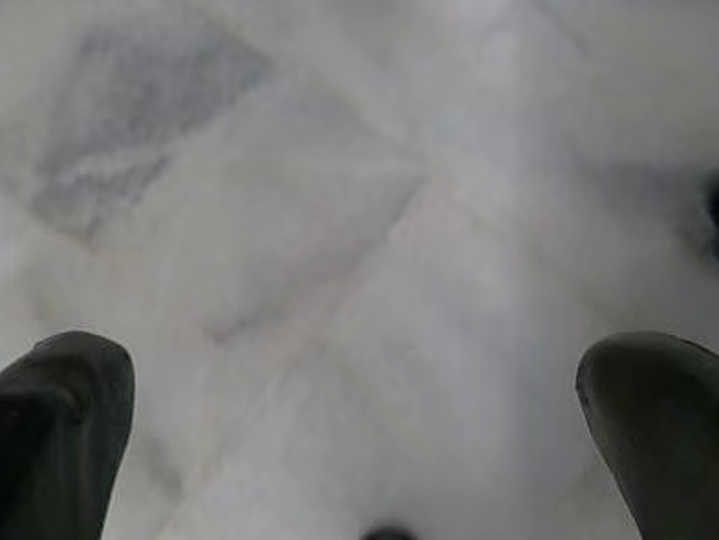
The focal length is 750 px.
Q1. the depth at the spot at (44, 418)? Tell me briefly.
A1. About 0.070 m from the camera.

Q2. the depth at the spot at (216, 171)? Tell me briefly.
A2. About 0.681 m from the camera.

Q3. the depth at the spot at (375, 218)? Tell me briefly.
A3. About 0.679 m from the camera.

